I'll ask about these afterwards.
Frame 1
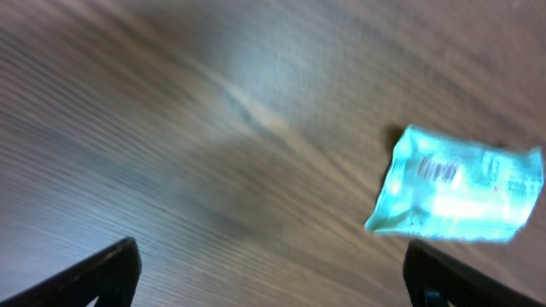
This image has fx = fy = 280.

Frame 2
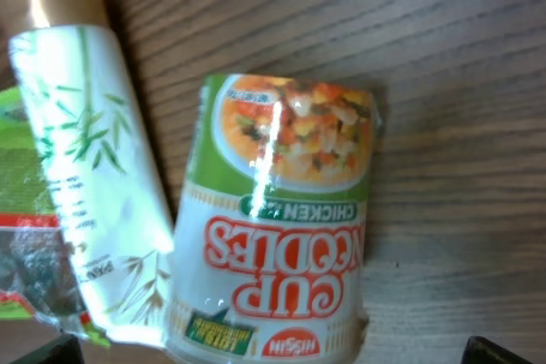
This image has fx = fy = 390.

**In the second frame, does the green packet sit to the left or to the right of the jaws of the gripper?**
left

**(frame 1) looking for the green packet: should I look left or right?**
right

